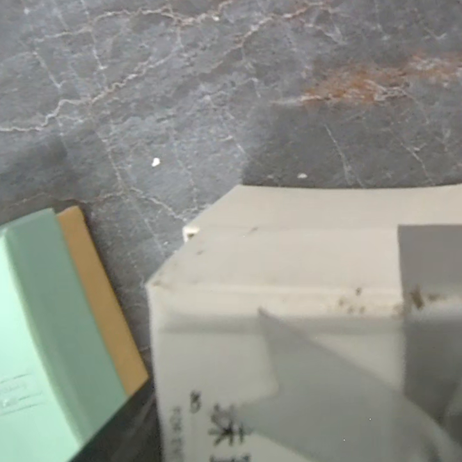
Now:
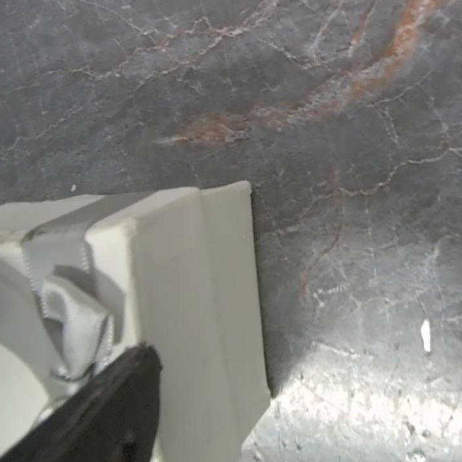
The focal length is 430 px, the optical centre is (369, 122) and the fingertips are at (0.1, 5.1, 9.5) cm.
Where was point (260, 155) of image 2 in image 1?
[420, 115]
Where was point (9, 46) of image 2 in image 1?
out of view
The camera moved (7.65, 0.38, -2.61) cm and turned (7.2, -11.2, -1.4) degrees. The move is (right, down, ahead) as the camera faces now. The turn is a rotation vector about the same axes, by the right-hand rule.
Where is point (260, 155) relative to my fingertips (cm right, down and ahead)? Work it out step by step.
Same point in image 1: (420, 115)
Lens distortion: small
Corrected for the turn = (420, 115) rotated by (-7.2, 11.2, 1.4) degrees = (509, 173)
Parallax in x = 509 - 260 = 249 px
Pixels from centre = 509 - 369 = 140 px
Depth = (focal length × move right - pixels from centre × move ahead) / parallax = (430 × 7.65 - 140 × (-2.61)) / 249 = (3289.5 - (-365.4)) / 249 = 3654.9 / 249 = 14.7 cm
Right of the camera = (x - centre x) × depth / focal length = (260 - 369) × 14.7 / 430 = -3.7 cm
Down from the camera = (y - centre y) × depth / focal length = (155 - 122) × 14.7 / 430 = 1.1 cm
From the fingertips = (right, down, depth) - fingertips = (-3.7, 1.1, 14.7) - (0.1, 5.1, 9.5) = (-3.8, -4.0, 5.2) cm
Between the fingers? no
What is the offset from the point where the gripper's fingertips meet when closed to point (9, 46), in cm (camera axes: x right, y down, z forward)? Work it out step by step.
Same point in image 1: out of view, so can't triangulate
Depth ≈ 17.8 cm
Right of the camera = (x - centre x) × depth / focal length = (9 - 369) × 17.8 / 430 = -14.9 cm
Down from the camera = (y - centre y) × depth / focal length = (46 - 122) × 17.8 / 430 = -3.1 cm
From the fingertips = (right, down, depth) - fingertips = (-14.9, -3.1, 17.8) - (0.1, 5.1, 9.5) = (-15.0, -8.2, 8.3) cm
Between the fingers? no
